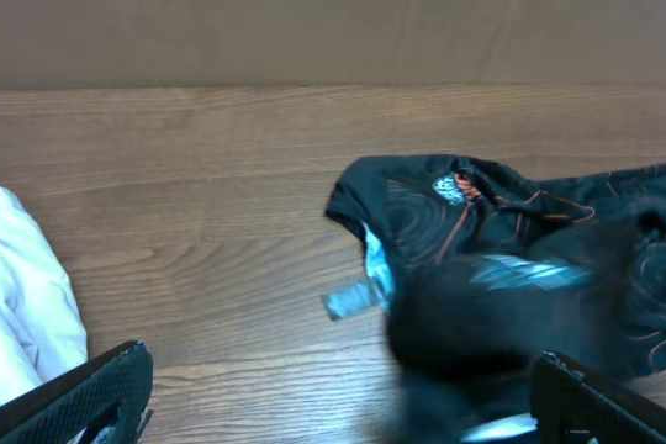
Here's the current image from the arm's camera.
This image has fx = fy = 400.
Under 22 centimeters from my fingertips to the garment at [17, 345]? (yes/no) No
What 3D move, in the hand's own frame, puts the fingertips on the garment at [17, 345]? Left 23.5 centimeters, down 13.3 centimeters, forward 14.6 centimeters
